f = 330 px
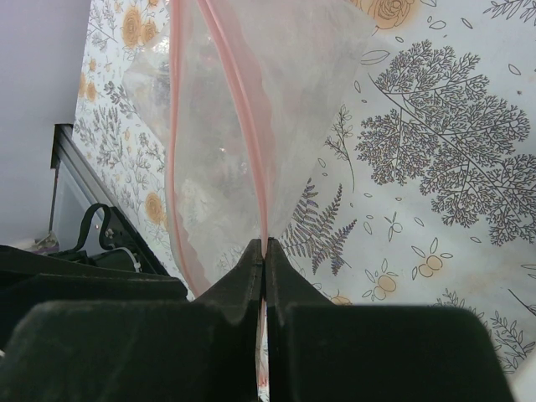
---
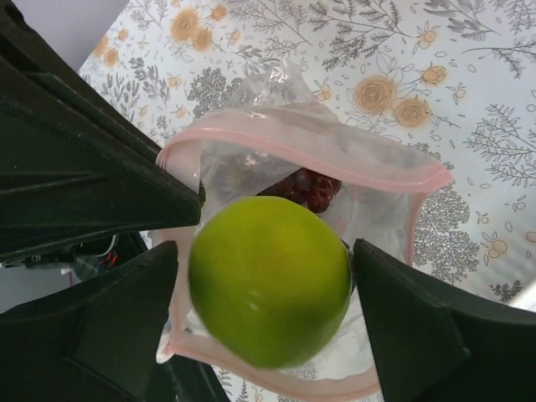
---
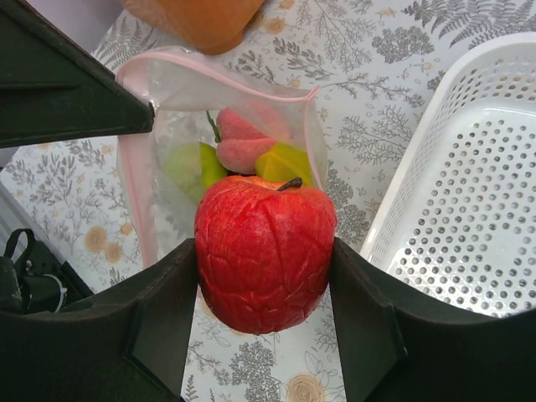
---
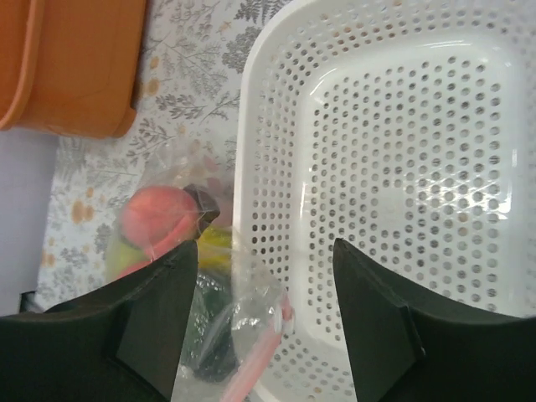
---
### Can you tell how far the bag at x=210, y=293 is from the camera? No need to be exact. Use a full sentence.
Along the camera's viewing axis, the bag at x=210, y=293 is 30 cm out.

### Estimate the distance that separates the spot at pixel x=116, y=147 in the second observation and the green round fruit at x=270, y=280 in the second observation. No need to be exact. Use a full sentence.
The spot at pixel x=116, y=147 in the second observation and the green round fruit at x=270, y=280 in the second observation are 7 cm apart.

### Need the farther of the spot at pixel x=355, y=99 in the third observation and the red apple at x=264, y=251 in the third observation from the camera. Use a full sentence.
Of the spot at pixel x=355, y=99 in the third observation and the red apple at x=264, y=251 in the third observation, the one with the larger depth is the spot at pixel x=355, y=99 in the third observation.

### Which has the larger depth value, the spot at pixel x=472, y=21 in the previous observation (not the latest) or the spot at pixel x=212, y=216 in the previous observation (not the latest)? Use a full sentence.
When the spot at pixel x=472, y=21 in the previous observation (not the latest) and the spot at pixel x=212, y=216 in the previous observation (not the latest) are compared by camera distance, the farther is the spot at pixel x=472, y=21 in the previous observation (not the latest).

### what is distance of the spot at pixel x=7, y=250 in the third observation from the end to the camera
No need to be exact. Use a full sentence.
The spot at pixel x=7, y=250 in the third observation from the end has a depth from the camera of 10 cm.

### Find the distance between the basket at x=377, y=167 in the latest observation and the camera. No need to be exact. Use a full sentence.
From where the picture was taken, the basket at x=377, y=167 in the latest observation is about 32 cm away.

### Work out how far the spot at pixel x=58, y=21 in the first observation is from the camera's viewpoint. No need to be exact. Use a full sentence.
The distance from the camera to the spot at pixel x=58, y=21 in the first observation is 47 cm.

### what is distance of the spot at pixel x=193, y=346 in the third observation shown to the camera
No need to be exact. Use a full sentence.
Judging by eye, the spot at pixel x=193, y=346 in the third observation shown is 40 cm from the camera.

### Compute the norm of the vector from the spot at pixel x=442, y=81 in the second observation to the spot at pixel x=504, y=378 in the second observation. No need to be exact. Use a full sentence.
A string stretched from the spot at pixel x=442, y=81 in the second observation to the spot at pixel x=504, y=378 in the second observation would measure 31 cm.

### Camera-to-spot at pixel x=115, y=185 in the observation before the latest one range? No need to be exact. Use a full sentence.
The camera depth at the spot at pixel x=115, y=185 in the observation before the latest one is 50 cm.

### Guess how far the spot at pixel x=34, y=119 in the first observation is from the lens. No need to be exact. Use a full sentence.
Looking through the camera, the spot at pixel x=34, y=119 in the first observation is about 54 cm away.

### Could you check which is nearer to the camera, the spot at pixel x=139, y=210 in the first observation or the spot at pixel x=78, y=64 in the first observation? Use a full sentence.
Of the spot at pixel x=139, y=210 in the first observation and the spot at pixel x=78, y=64 in the first observation, the one in front from the camera's view is the spot at pixel x=139, y=210 in the first observation.

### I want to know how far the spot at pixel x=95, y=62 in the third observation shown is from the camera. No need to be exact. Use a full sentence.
The z-distance from the camera to the spot at pixel x=95, y=62 in the third observation shown is 15 cm.

